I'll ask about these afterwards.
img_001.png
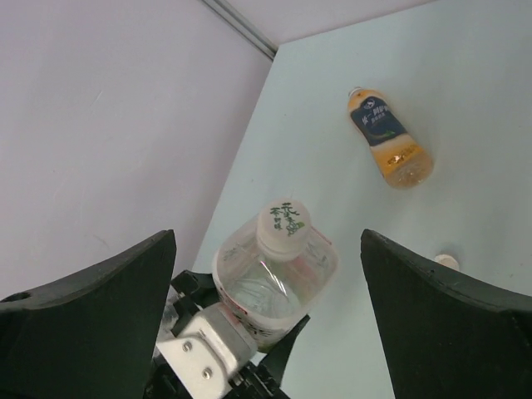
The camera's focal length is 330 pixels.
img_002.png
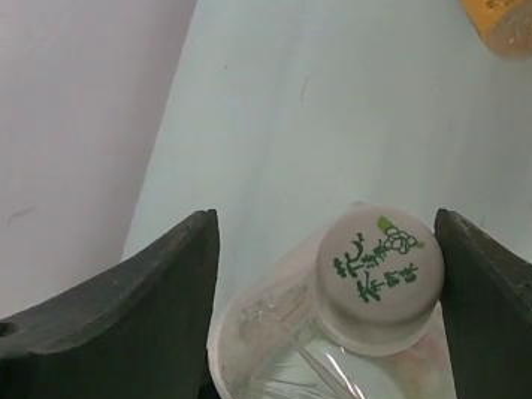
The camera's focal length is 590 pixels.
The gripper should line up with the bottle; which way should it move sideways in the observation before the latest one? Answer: right
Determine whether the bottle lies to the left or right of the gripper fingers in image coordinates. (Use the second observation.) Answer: right
